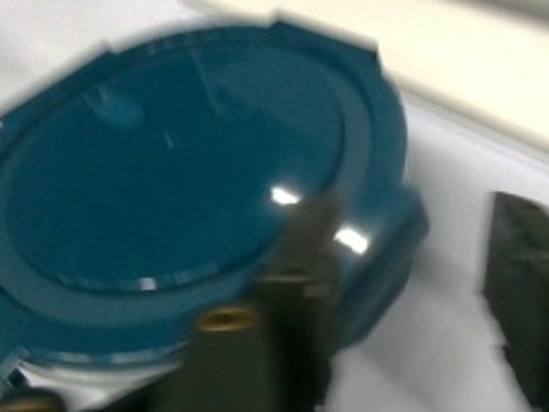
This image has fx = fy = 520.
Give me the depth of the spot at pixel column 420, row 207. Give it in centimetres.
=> From the lens, the spot at pixel column 420, row 207 is about 13.9 centimetres away.
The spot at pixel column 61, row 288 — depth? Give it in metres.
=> The range from the camera to the spot at pixel column 61, row 288 is 0.146 metres.
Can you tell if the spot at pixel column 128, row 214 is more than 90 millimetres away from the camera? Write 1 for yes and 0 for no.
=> 1
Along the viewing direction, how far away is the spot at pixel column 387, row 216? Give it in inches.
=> Relative to the camera, the spot at pixel column 387, row 216 sits at a depth of 5.3 inches.
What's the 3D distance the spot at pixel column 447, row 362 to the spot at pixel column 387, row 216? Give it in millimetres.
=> The segment joining the spot at pixel column 447, row 362 and the spot at pixel column 387, row 216 has a length of 70 millimetres.
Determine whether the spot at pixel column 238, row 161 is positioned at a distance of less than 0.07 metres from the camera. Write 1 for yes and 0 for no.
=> 0
